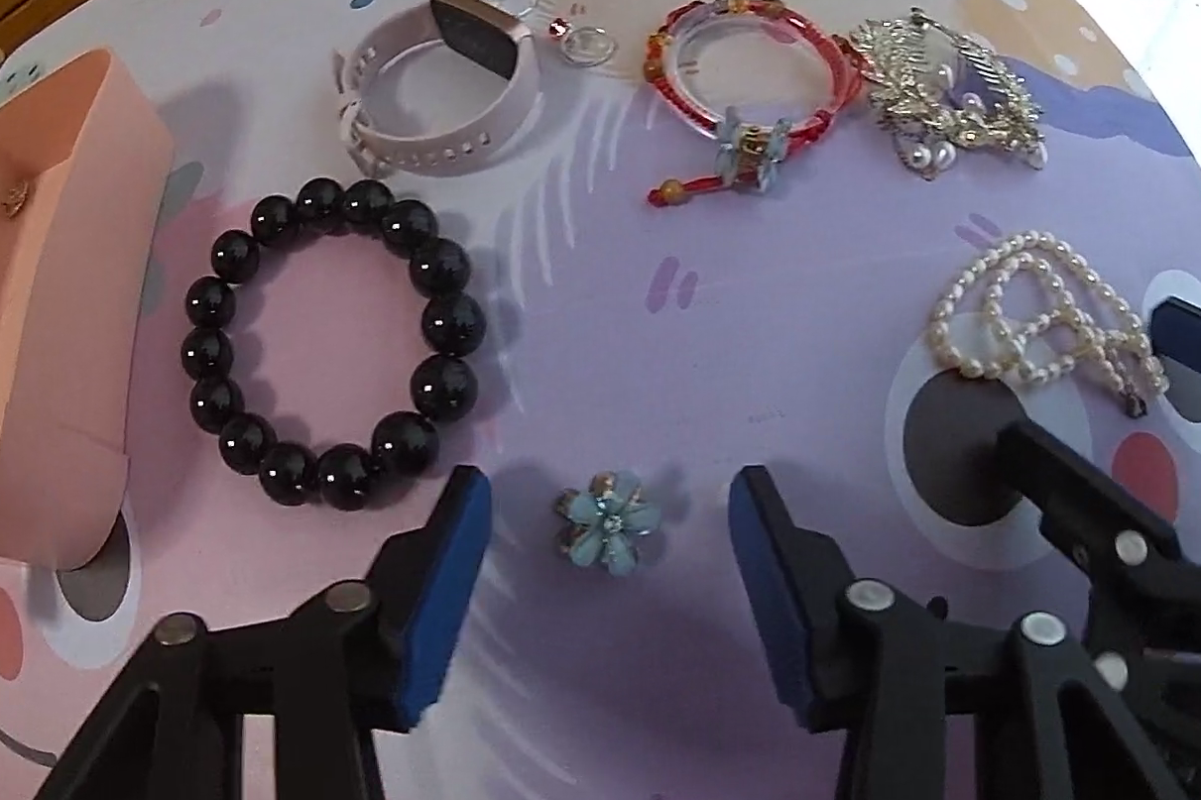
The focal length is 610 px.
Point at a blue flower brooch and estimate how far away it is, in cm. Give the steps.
Position in the image: (611, 530)
Opposite edges: (563, 549), (652, 503)
Apparent size = √((652 − 563)² + (549 − 503)²) = 100 px
Actual size ≈ 2.2 cm
Depth = focal length × actual size ÷ apparent size = 610 × 2.2 ÷ 100 = 13.4 cm
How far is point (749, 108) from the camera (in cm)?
17.5
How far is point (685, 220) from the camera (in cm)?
15.9
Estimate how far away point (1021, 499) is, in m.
0.123
